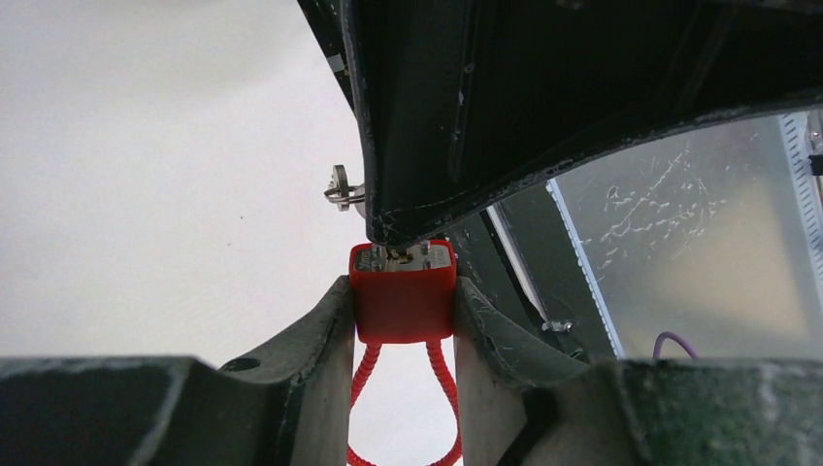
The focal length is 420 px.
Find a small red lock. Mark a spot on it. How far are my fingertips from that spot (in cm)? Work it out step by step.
Where the fingertips would meet: at (407, 283), depth ≈ 14.9 cm
Small red lock: at (404, 282), depth ≈ 12.7 cm
Ahead = object depth - fingertip depth = 12.7 - 14.9 = -2.2 cm
Right of the fingertips ≈ -0.1 cm
Down from the fingertips ≈ -0.3 cm
Total distance = √(ahead² + right² + down²) = √((-2.2)² + (-0.1)² + (-0.3)²) = 2.2 cm
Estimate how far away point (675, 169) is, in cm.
46.6
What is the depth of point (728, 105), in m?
0.07
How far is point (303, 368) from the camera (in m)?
0.07
